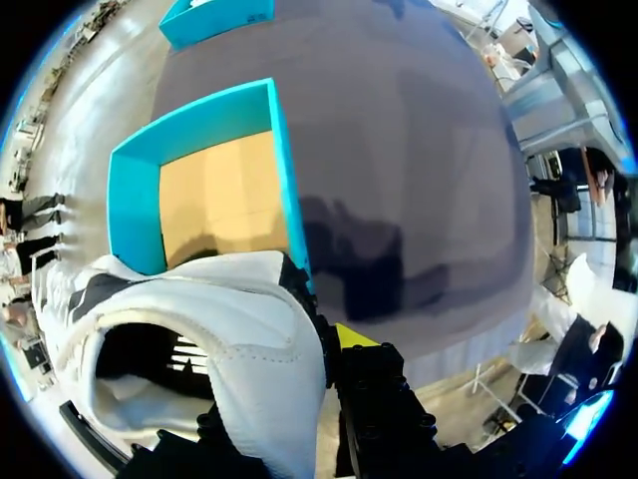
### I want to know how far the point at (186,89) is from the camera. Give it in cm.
The distance from the camera to the point at (186,89) is 32.3 cm.

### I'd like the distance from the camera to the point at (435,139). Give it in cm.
From the lens, the point at (435,139) is about 34.2 cm away.

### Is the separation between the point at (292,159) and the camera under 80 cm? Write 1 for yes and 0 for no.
1

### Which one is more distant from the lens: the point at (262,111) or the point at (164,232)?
Out of the point at (262,111) and the point at (164,232), the one further from the camera is the point at (164,232).

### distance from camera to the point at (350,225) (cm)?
The point at (350,225) sits 35.1 cm from the camera.

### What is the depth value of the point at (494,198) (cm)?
Along the camera's viewing axis, the point at (494,198) is 35.2 cm out.

